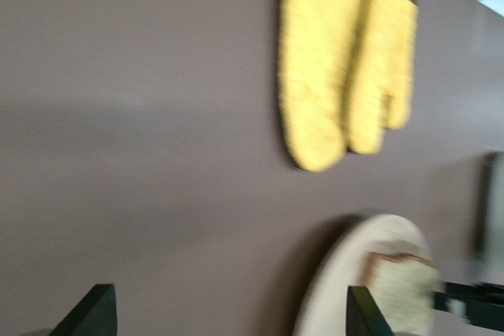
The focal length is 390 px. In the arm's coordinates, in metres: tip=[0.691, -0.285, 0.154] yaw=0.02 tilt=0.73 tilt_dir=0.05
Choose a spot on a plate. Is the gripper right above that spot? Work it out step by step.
Plate: at (327, 319)
Spot straight below the gripper: (97, 238)
Offset right in the picture ≈ 0.248 m
Offset up in the picture ≈ -0.139 m
Picture right, in the arm's axes = (cos(yaw), sin(yaw)) = (cos(0.02), sin(0.02)) = (1.000, 0.020)
Picture up, in the arm's axes = (-sin(yaw), cos(yaw)) = (-0.020, 1.000)
Move = offset right * picture right + offset up * picture up = 0.248 * (1.000, 0.020) + (-0.139) * (-0.020, 1.000) = (0.251, -0.134) m
New position = tip + move = (0.691, -0.285) + (0.251, -0.134) = (0.942, -0.419) m
Distance to move = sqrt(0.251^2 + (-0.134)^2) = 0.285 m
Lined up (within 0.02 m)? 0.285 >= 0.02, so no
